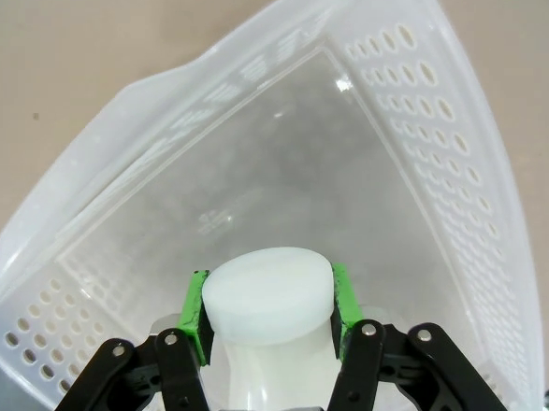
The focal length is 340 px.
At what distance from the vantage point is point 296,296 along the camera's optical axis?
0.120 meters

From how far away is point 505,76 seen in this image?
0.141 meters

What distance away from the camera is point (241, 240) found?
16.8 centimetres

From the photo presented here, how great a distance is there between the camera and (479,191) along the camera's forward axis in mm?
102

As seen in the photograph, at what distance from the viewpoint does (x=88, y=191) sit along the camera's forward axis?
8.6 centimetres

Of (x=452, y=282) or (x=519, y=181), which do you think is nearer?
(x=519, y=181)

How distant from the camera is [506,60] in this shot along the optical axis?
13.8 centimetres

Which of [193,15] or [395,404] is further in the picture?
[395,404]

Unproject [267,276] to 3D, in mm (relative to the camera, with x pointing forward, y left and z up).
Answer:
(131, 3, -28)

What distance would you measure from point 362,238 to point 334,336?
6.3cm

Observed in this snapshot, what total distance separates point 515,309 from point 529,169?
87 mm

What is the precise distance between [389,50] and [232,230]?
10.9 centimetres

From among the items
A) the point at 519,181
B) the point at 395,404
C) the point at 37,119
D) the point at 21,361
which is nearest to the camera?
the point at 21,361

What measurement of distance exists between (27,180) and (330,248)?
170mm

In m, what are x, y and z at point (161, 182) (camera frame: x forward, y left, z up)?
(0.155, 0.054, 0.011)

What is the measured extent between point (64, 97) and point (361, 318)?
0.163 meters

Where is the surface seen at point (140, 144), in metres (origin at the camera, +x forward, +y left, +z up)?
(0.083, 0.035, 0.016)

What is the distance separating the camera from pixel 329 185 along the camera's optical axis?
16.0 cm

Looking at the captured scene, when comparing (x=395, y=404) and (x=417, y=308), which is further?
(x=395, y=404)

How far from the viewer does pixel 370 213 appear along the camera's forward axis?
0.166 m

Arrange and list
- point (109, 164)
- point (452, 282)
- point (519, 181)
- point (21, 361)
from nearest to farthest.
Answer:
point (109, 164) < point (21, 361) < point (519, 181) < point (452, 282)

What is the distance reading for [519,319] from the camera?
0.129 metres

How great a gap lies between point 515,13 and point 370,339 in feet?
0.593
